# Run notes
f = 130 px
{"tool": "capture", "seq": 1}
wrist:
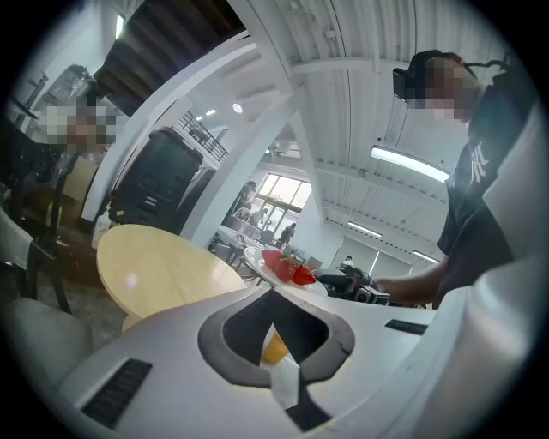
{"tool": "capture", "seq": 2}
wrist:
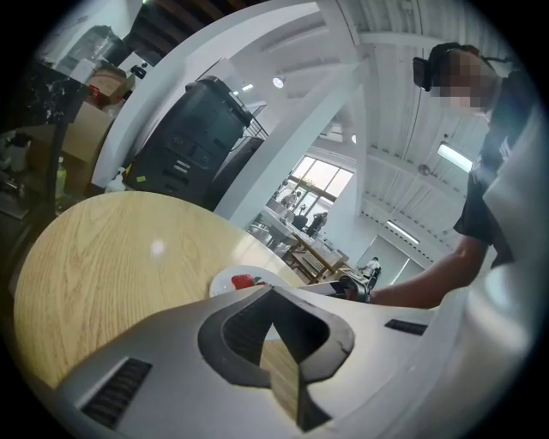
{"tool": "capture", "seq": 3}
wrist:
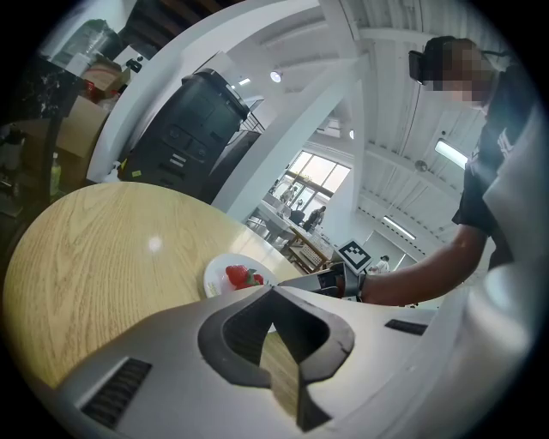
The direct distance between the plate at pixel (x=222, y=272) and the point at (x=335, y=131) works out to 6.1 meters.
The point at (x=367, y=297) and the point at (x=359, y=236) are 5.1 meters apart.
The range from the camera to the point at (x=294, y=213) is 3.3 meters.
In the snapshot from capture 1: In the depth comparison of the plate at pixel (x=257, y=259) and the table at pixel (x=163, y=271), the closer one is the plate.
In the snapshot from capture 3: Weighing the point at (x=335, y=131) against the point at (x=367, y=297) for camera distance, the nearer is the point at (x=367, y=297).
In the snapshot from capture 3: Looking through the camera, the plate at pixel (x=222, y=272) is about 0.2 meters away.
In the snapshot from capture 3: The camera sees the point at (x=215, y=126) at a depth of 0.7 meters.
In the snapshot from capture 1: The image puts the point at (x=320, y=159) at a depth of 2.4 meters.
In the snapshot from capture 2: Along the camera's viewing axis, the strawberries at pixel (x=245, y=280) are 0.2 meters out.
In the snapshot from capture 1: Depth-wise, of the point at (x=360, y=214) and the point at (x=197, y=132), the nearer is the point at (x=360, y=214).
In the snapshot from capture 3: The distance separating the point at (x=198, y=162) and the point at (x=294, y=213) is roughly 2.8 meters.
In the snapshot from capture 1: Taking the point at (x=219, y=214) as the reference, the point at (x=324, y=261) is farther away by 3.6 meters.
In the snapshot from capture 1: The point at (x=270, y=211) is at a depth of 5.6 meters.
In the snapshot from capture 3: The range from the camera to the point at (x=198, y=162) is 0.8 meters.
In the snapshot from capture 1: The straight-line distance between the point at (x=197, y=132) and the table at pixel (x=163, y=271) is 6.4 meters.
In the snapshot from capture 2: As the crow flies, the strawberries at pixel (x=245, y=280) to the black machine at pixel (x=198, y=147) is 0.9 meters.
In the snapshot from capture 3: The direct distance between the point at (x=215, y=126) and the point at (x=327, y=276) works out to 1.0 meters.
